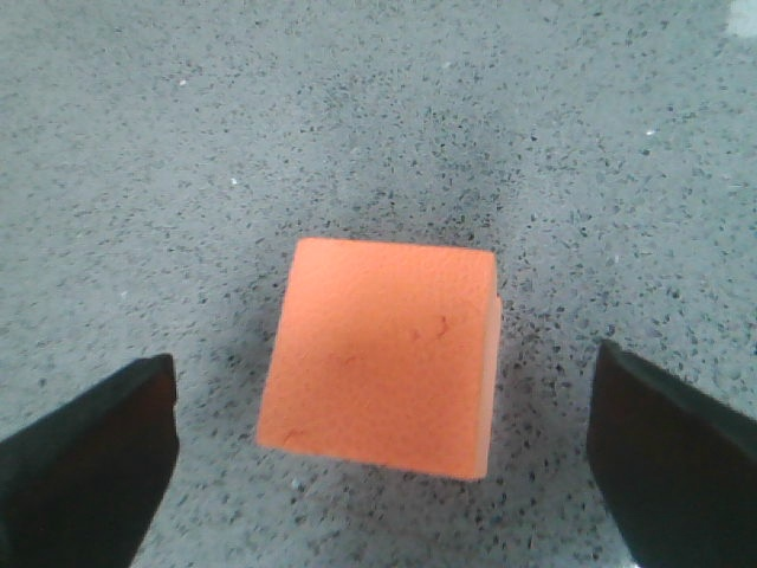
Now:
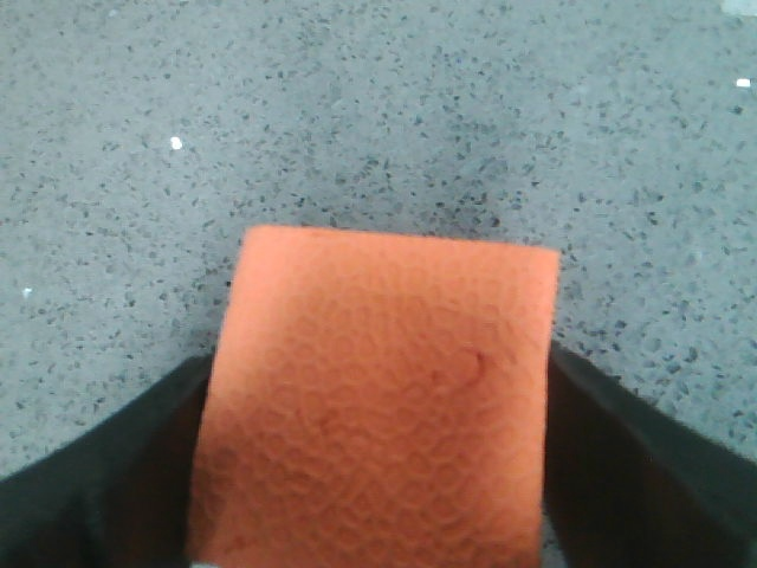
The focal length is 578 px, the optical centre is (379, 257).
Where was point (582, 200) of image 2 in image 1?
[533, 220]
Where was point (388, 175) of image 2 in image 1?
[392, 203]
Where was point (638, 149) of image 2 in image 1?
[574, 182]
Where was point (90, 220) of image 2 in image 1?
[171, 240]
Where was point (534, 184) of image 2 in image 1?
[498, 208]
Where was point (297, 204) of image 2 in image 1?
[325, 225]
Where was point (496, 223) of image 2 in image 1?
[471, 237]
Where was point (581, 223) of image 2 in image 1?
[532, 236]
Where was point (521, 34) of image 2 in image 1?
[490, 98]
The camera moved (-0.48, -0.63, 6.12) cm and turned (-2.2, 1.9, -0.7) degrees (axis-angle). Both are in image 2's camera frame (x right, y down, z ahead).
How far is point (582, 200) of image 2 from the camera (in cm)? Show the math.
Same point in image 1: (533, 220)
Lens distortion: small
Without the rotation = (533, 220) rotated by (2.2, -1.9, 0.7) degrees = (514, 200)
Disparity in x = 514 - 582 = -68 px
Pixels from centre = 514 - 379 = 135 px
Depth = (focal length * move right - pixels from centre * move ahead) / disparity = (578 * (-0.48) - 135 * 6.12) / (-68) = (-277.44 - 826.2) / (-68) = -1103.64 / (-68) = 16.2 cm
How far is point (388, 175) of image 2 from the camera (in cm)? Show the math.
Same point in image 1: (392, 203)
Lens distortion: small
Without the rotation = (392, 203) rotated by (2.2, -1.9, 0.7) degrees = (374, 181)
Disparity in x = 374 - 388 = -14 px
Pixels from centre = 374 - 379 = -5 px
Depth = (focal length * move right - pixels from centre * move ahead) / disparity = (578 * (-0.48) - (-5) * 6.12) / (-14) = (-277.44 - (-30.6)) / (-14) = -246.84 / (-14) = 17.6 cm
